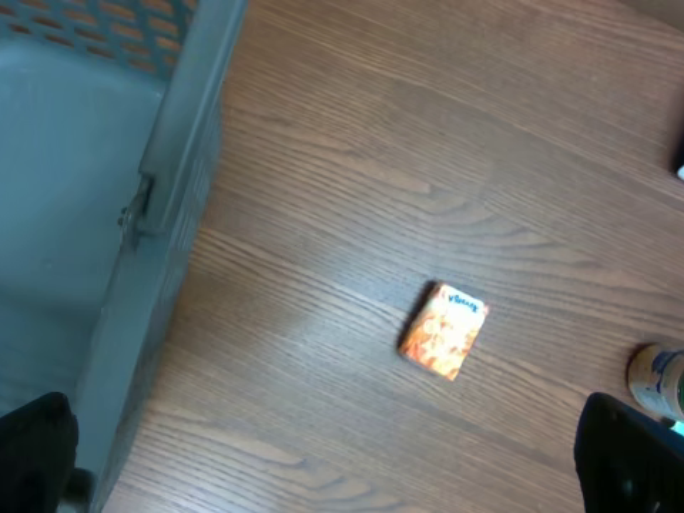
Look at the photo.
The surface at column 288, row 93 sits 43.9 centimeters from the camera.
The surface at column 499, row 168 lies at roughly 46.5 centimeters from the camera.
The vector from the surface at column 426, row 358 to the surface at column 392, row 235 has a length of 11.7 centimeters.
